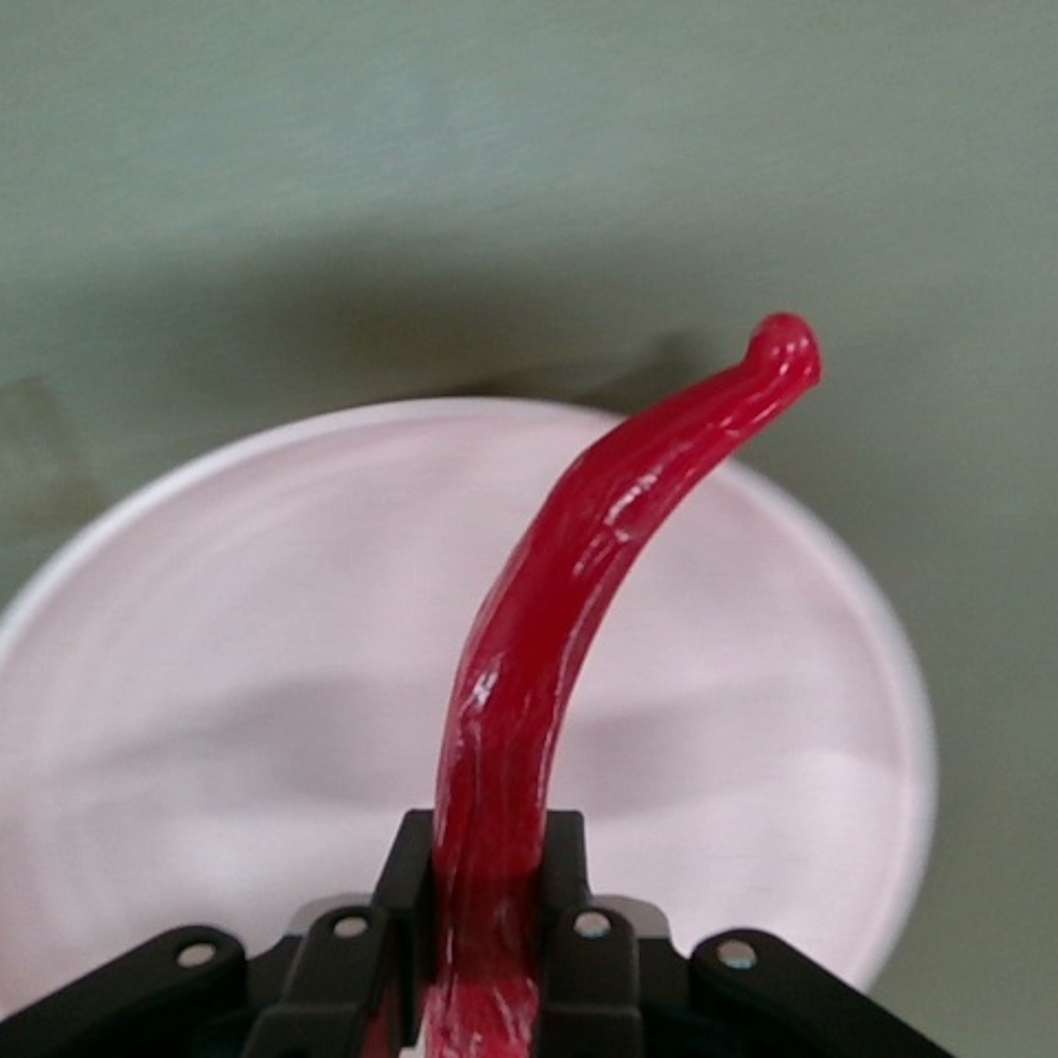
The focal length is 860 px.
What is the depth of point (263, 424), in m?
0.168
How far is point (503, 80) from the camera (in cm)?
15.4
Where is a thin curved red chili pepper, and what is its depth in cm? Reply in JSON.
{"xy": [541, 616], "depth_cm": 13.2}
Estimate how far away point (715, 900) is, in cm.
21.1
